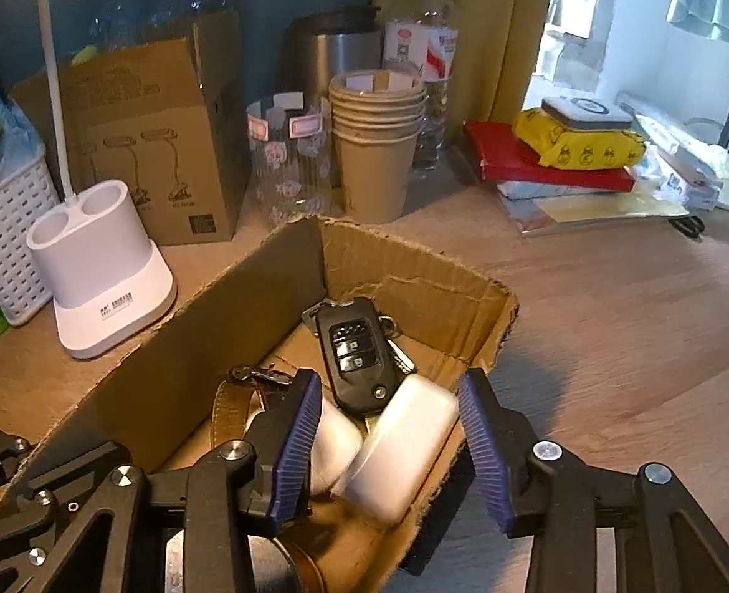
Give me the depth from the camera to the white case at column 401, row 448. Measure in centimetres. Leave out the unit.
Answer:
13.8
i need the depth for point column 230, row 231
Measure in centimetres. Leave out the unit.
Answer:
30.7
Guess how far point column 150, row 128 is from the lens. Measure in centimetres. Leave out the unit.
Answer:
22.6
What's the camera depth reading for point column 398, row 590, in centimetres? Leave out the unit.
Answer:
13.8
